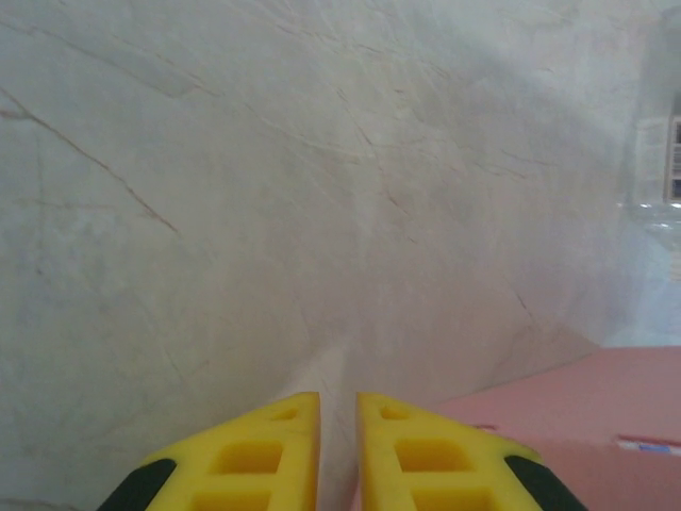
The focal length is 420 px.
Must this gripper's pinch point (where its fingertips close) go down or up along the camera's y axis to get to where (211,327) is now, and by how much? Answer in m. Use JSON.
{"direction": "up", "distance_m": 0.020}

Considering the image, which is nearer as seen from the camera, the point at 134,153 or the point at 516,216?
the point at 134,153

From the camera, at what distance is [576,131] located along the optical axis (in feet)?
0.622

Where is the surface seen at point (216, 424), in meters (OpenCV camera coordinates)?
(-0.026, 0.037, 0.091)

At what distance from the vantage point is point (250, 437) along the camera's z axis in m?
0.070

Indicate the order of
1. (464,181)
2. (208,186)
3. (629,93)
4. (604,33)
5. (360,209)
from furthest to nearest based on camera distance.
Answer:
(629,93) > (604,33) > (464,181) > (360,209) > (208,186)

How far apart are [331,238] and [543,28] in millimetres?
129

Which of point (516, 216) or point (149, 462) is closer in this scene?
point (149, 462)

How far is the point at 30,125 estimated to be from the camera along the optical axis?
6.4 cm

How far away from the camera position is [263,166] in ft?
0.299

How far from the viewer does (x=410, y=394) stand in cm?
13.4

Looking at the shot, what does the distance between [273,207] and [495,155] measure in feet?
0.306

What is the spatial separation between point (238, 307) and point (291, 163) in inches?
1.35

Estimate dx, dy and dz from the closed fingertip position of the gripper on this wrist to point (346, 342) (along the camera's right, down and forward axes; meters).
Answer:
(0.002, -0.012, 0.020)

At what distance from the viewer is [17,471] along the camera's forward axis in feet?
0.226

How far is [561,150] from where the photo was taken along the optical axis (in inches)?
7.15

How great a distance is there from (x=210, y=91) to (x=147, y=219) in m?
0.028

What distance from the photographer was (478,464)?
0.061 m

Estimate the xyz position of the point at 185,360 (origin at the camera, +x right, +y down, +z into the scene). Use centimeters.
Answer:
(-3.0, 2.1, 8.5)

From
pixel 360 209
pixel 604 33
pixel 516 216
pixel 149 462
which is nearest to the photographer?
pixel 149 462

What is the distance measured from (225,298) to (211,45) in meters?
0.051

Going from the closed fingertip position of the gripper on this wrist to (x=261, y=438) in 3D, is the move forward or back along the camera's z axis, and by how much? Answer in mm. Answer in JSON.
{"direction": "back", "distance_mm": 23}

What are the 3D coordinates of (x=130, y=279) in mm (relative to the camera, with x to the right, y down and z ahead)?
(-37, 4, 76)

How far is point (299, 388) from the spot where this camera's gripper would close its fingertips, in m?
0.016

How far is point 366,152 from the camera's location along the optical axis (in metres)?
0.109

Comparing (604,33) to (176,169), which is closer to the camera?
(176,169)

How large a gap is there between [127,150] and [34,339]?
35mm
